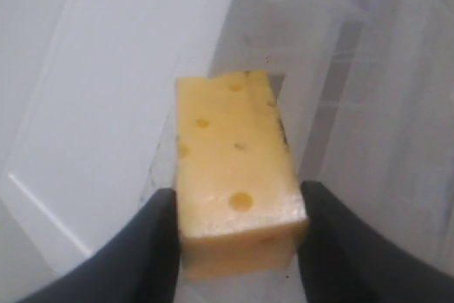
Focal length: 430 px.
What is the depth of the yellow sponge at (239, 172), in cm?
11.2
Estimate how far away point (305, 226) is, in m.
0.097
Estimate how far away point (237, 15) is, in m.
0.188
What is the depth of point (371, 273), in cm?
7.5
